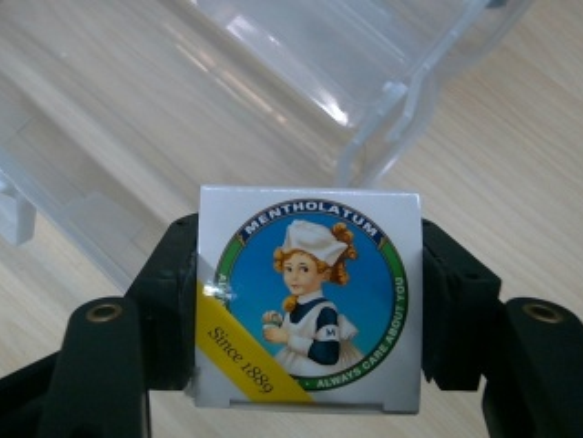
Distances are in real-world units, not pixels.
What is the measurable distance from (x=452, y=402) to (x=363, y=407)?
0.805ft

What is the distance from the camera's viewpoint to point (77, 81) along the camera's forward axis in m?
0.293

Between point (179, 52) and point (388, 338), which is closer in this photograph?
point (388, 338)

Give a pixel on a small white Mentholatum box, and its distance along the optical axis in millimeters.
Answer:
[308, 302], 74 millimeters

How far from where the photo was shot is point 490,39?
335 mm

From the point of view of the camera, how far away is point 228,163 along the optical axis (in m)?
0.294

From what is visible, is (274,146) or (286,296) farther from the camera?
(274,146)

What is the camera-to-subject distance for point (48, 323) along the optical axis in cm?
26.0

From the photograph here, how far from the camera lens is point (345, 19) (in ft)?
1.073

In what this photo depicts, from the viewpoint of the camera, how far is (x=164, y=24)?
31.0 centimetres

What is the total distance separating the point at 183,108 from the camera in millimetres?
298

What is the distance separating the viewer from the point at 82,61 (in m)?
0.297

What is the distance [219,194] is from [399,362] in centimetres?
4.7

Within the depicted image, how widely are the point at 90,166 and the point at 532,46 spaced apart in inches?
14.42

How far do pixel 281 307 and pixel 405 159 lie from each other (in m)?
0.259

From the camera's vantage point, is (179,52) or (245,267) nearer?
(245,267)

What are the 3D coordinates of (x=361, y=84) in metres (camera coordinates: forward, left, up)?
(0.318, -0.055, 0.106)

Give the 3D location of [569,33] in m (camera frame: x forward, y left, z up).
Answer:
(0.343, -0.230, 0.154)

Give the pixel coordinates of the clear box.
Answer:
(181, 110)
